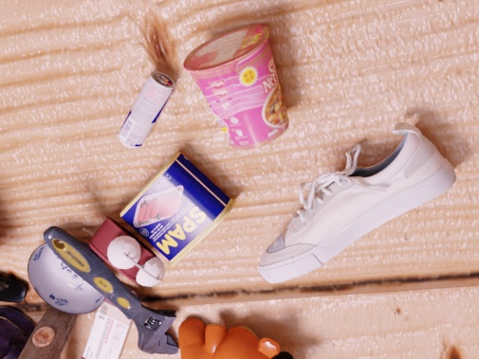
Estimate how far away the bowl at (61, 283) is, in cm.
116.6
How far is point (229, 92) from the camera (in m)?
0.889
